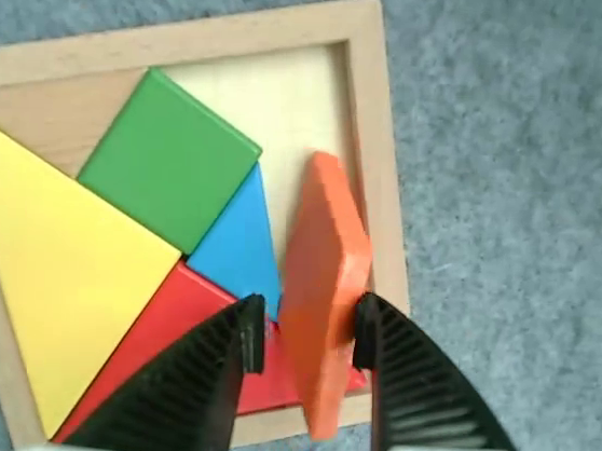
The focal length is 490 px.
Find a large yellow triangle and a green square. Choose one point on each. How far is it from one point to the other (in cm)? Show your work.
Large yellow triangle: at (81, 267), depth ≈ 13.1 cm
Green square: at (169, 163), depth ≈ 12.7 cm
Difference across the image ≈ 3.7 cm
Depth difference = 13.1 − 12.7 = 0.4 cm
Distance = √(difference across the image² + depth difference²) = √(3.7² + 0.4²) = 3.7 cm
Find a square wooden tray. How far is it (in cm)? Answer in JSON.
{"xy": [297, 74], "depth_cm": 13.1}
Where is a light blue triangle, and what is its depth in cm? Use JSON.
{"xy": [234, 256], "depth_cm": 13.4}
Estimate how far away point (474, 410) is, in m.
0.085
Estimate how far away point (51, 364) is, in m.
0.135
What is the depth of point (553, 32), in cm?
14.0
